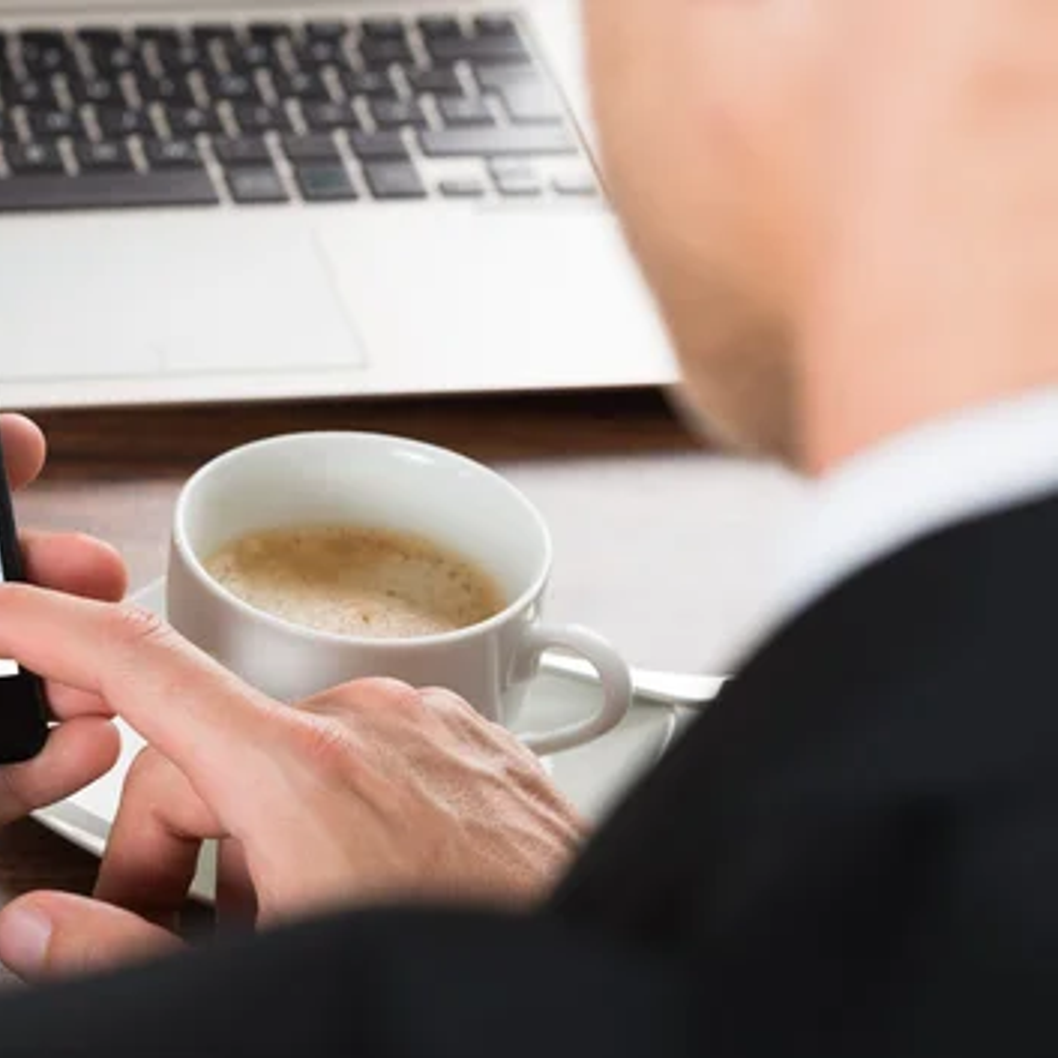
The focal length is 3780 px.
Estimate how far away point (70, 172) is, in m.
1.04
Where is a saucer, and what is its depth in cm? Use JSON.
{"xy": [543, 711], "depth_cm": 89.6}
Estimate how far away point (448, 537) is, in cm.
89.2
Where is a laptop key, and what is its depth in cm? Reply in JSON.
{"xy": [46, 193], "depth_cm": 103.3}
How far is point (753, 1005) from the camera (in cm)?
53.7
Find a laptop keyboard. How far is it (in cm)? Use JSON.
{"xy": [58, 115], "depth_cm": 106.3}
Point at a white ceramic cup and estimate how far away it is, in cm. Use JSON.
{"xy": [382, 505], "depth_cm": 89.7}
